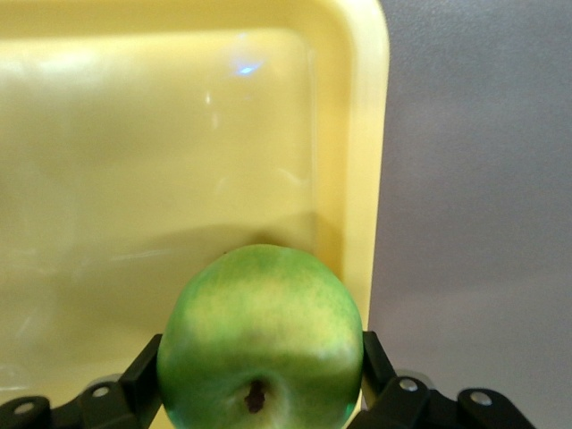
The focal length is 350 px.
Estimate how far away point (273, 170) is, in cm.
16.3
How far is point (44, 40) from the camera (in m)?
0.133
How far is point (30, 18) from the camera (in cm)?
12.4
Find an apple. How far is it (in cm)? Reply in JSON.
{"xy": [261, 348], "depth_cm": 11.1}
